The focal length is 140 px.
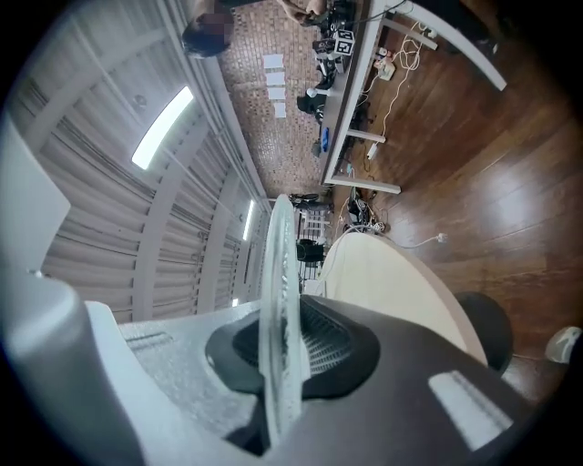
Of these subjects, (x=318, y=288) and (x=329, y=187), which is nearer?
(x=318, y=288)

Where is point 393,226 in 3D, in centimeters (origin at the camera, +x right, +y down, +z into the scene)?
(89.7, -1.8, 110.8)

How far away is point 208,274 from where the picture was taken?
2.511 meters

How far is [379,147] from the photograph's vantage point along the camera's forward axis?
1319mm

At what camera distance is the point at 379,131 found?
1.275 metres

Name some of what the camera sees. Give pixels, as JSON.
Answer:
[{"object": "glass", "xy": [279, 300]}]

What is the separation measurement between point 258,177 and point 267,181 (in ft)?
1.098

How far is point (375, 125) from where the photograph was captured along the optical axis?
132.7cm

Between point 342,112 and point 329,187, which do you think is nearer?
point 342,112

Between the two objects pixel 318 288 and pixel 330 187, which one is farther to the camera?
pixel 330 187

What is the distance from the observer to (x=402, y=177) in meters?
0.980

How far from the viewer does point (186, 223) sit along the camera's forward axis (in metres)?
2.051

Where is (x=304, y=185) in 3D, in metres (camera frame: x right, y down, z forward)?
(0.270, -1.316, 4.064)

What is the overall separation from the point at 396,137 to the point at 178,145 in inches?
113.97

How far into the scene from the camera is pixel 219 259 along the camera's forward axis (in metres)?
2.676

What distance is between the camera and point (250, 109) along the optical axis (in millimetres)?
1957

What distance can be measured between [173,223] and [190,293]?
1.428m

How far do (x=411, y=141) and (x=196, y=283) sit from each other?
3.847 meters
